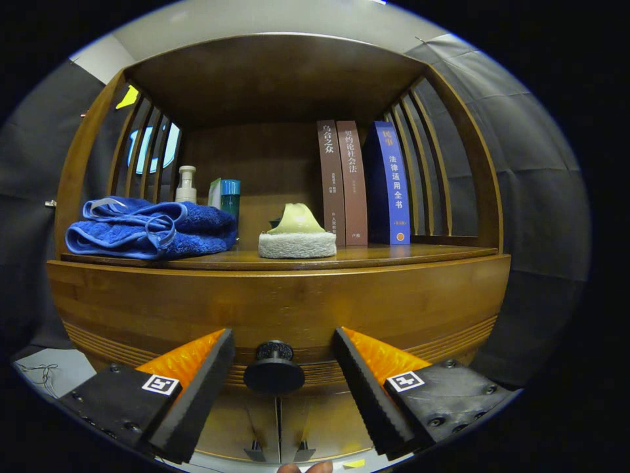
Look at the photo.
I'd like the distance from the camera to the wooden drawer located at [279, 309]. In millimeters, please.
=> About 145 mm.
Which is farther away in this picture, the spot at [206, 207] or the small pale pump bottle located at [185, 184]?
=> Probably the small pale pump bottle located at [185, 184].
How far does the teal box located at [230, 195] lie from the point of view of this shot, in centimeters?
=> The camera is 37.1 cm from the teal box located at [230, 195].
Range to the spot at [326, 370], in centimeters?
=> It's 14.6 cm away.
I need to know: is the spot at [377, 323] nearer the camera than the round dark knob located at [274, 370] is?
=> No
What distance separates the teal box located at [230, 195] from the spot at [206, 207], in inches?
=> 6.6 in
